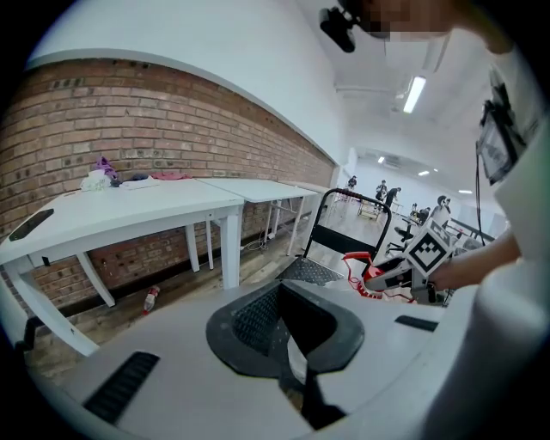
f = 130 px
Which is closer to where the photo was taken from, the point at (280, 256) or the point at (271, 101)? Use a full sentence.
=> Between the point at (280, 256) and the point at (271, 101), the one that comes first in depth is the point at (271, 101).
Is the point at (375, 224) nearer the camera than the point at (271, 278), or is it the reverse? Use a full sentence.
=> Comparing the point at (375, 224) and the point at (271, 278), the smaller distance from the camera belongs to the point at (271, 278).
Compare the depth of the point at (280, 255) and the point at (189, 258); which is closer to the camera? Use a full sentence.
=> When the point at (280, 255) and the point at (189, 258) are compared by distance to the camera, the closer is the point at (189, 258).
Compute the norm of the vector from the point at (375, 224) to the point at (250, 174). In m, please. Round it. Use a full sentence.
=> distance from the point at (375, 224) to the point at (250, 174) is roughly 3.79 m
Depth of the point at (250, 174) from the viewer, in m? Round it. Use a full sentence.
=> The camera sees the point at (250, 174) at a depth of 1.18 m.
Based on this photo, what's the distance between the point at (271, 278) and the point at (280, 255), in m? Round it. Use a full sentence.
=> The distance from the point at (271, 278) to the point at (280, 255) is 0.35 m.
